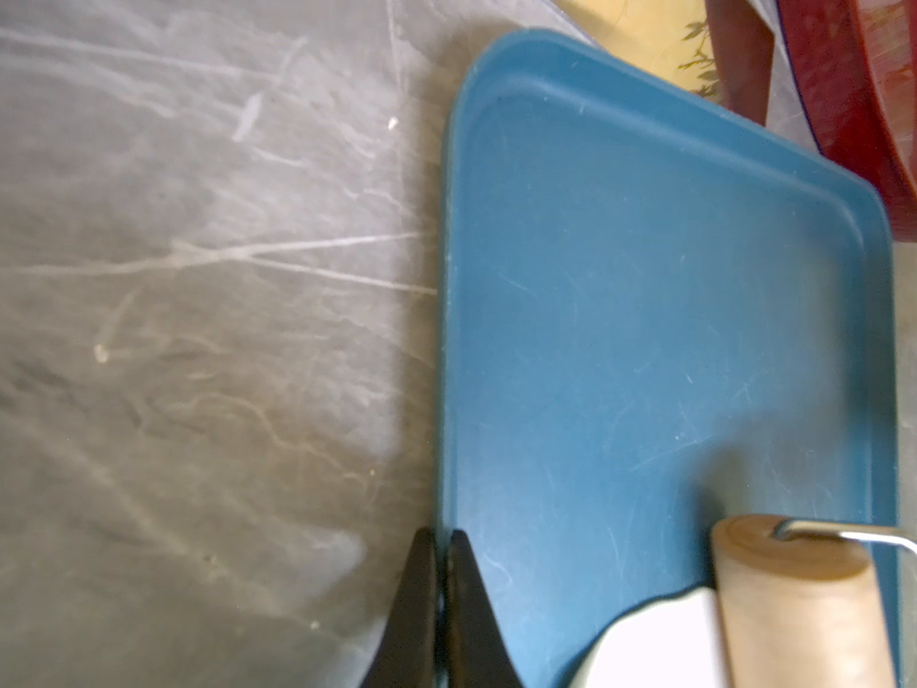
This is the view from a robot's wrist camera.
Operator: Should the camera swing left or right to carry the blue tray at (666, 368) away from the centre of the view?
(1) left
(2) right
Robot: 1
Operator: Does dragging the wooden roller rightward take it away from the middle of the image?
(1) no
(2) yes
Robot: 2
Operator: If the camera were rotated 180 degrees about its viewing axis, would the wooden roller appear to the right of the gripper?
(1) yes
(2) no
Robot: 2
